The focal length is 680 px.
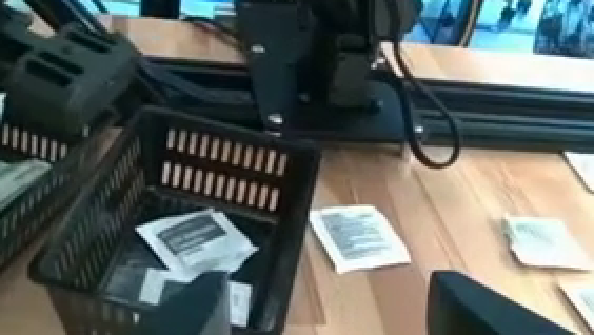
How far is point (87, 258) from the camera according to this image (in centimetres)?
34.7

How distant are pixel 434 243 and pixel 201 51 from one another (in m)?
0.27

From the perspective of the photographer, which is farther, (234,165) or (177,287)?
(234,165)

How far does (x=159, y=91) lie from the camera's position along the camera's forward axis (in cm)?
47.4

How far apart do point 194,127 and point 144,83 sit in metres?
0.07

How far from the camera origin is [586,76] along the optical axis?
0.69 m

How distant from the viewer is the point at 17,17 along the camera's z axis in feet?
1.01

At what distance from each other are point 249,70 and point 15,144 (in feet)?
0.63

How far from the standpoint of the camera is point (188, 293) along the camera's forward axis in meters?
0.10

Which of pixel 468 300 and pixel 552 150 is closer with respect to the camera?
pixel 468 300

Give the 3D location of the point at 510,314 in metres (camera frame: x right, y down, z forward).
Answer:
(0.027, 0.019, 0.087)

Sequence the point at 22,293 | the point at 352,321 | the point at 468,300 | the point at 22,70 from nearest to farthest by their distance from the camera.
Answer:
1. the point at 468,300
2. the point at 22,70
3. the point at 22,293
4. the point at 352,321

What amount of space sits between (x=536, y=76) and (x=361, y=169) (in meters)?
0.27

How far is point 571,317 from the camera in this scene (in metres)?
0.41

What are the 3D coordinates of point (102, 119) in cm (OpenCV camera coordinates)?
(-12.1, -3.0, 41.9)

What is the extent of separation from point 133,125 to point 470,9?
7.892 ft

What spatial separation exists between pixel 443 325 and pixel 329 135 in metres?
0.40

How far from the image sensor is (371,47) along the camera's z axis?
0.49 m

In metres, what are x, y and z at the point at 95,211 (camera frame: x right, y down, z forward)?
(-0.107, 0.023, 0.358)

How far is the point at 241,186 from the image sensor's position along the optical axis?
16.91 inches

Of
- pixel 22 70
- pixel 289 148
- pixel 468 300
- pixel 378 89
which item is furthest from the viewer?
pixel 378 89

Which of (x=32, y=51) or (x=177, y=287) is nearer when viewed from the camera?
(x=32, y=51)

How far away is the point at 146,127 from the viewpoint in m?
0.42
